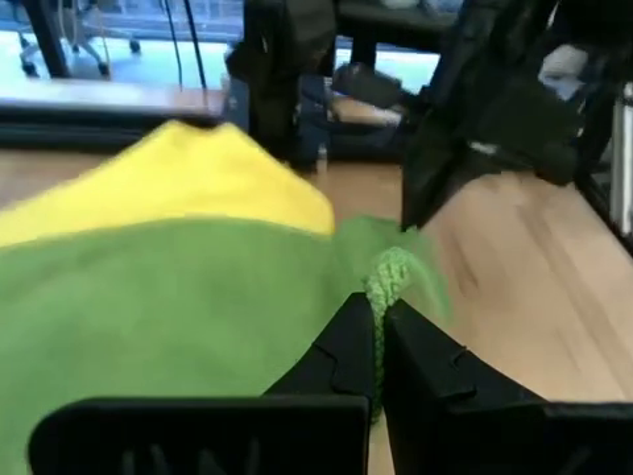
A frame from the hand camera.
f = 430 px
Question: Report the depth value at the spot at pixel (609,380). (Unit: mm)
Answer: About 300 mm from the camera.

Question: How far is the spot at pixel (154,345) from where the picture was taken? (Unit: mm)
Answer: About 288 mm from the camera.

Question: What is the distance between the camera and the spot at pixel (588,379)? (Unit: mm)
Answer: The camera is 300 mm from the spot at pixel (588,379).

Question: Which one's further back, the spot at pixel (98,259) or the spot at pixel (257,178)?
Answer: The spot at pixel (257,178) is farther.

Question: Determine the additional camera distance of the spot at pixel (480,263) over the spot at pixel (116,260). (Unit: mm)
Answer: It's 54 mm deeper.

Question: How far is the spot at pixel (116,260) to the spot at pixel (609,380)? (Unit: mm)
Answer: Around 377 mm, point to point.

